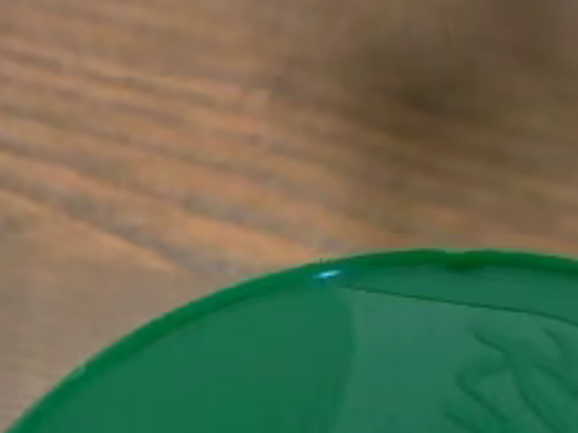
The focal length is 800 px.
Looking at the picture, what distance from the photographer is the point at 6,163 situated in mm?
297

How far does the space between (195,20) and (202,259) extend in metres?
0.09

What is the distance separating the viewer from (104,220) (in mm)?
291

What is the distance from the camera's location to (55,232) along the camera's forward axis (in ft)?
0.96

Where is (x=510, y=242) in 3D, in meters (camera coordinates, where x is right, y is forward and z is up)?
(0.079, 0.278, -0.009)

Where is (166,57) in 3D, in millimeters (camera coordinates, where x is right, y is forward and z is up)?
(-42, 300, 57)

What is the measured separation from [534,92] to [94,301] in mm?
172

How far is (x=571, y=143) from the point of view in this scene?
0.28 meters

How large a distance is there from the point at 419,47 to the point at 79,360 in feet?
0.53

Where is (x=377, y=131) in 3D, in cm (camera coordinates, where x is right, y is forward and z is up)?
(3.3, 29.0, 3.1)

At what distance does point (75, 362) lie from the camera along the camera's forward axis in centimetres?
28.3

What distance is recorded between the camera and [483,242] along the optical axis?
27.9 centimetres

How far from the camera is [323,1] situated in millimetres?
300

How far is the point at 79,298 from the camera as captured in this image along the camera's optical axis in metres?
0.29

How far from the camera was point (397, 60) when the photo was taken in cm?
29.4

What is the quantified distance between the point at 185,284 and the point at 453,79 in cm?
12.0
